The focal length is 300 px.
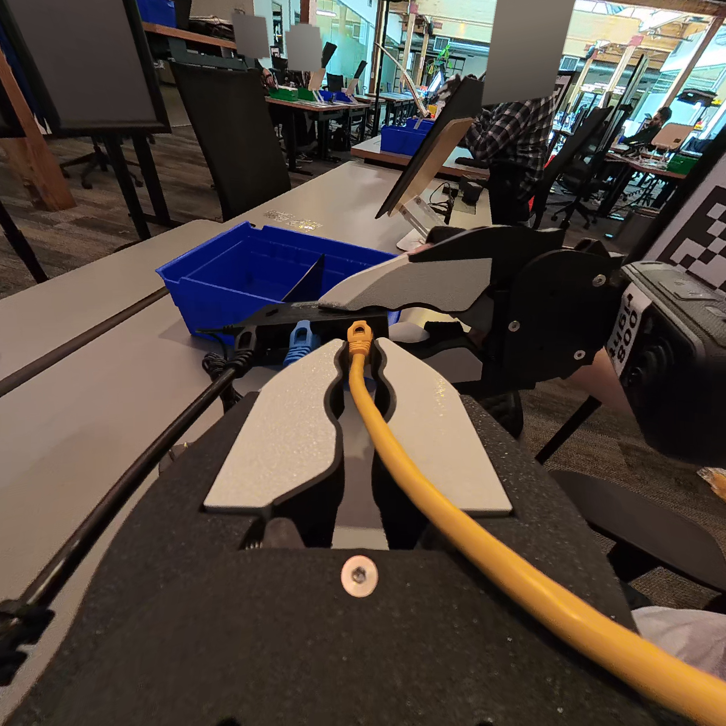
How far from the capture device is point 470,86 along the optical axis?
1.954 feet

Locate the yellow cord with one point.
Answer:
[403, 470]

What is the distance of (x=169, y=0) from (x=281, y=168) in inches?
48.51

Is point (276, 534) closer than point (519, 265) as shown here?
Yes

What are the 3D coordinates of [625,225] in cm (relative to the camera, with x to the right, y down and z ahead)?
(293.6, -154.1, 340.5)

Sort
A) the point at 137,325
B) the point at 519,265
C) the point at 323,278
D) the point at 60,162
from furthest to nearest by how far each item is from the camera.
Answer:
1. the point at 60,162
2. the point at 323,278
3. the point at 137,325
4. the point at 519,265

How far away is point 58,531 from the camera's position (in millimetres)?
248

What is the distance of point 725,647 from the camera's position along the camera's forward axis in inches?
9.50

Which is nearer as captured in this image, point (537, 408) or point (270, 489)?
point (270, 489)

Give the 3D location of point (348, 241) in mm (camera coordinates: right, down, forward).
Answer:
(-41, -334, 839)

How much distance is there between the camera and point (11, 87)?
1.89 m

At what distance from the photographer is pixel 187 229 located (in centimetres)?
70.6

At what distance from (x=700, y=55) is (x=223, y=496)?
7972 mm

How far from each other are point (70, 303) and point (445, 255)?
571 mm

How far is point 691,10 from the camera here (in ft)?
13.68

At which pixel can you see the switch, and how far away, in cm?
(314, 314), 16.6 cm

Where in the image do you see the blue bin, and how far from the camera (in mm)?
(235,275), 517 mm

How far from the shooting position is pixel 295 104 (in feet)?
11.57

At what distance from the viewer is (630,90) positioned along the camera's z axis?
1.24 m

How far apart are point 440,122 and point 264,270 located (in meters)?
0.44
